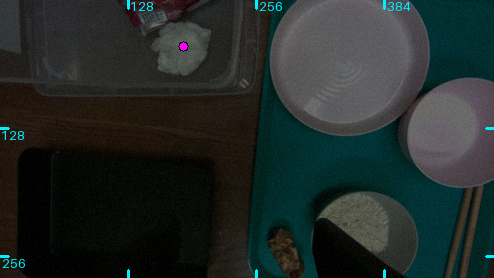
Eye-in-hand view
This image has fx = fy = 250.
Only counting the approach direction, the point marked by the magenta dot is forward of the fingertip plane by 25.1 cm.
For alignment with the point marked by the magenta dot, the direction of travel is left.
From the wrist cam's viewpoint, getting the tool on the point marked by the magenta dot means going up.
